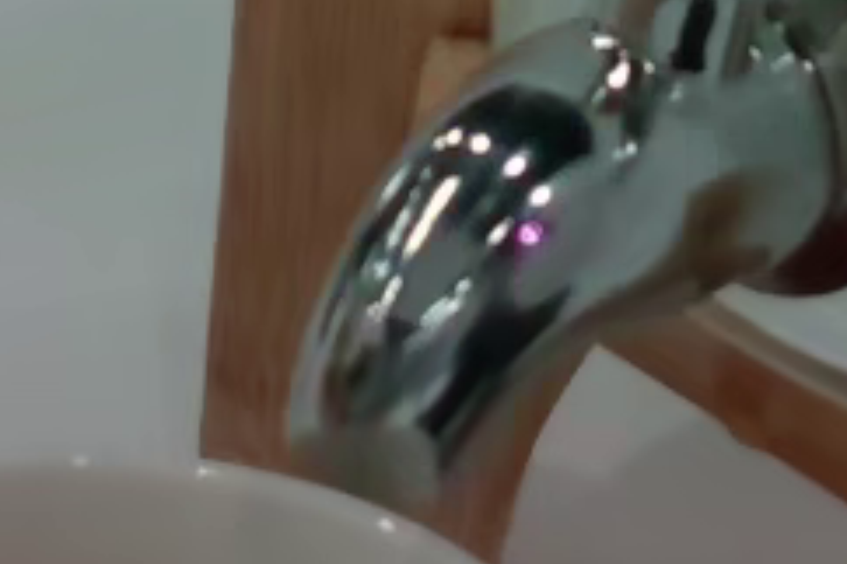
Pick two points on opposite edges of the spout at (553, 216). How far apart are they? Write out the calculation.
Actual size ≈ 4.8 cm
Endpoints: (296, 393), (784, 59)
Size in the image = √((784 − 296)² + (393 − 59)²) = 591 px
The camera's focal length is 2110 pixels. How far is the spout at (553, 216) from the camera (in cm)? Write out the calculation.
Depth = focal length × actual size ÷ size in the image = 2110 × 4.8 ÷ 591 = 17.1 cm
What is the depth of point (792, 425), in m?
0.207
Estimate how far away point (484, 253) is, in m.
0.162
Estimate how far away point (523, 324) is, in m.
0.162
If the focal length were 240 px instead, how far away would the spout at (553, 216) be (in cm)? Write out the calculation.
Depth = focal length × actual size ÷ size in the image = 240 × 4.8 ÷ 591 = 1.9 cm
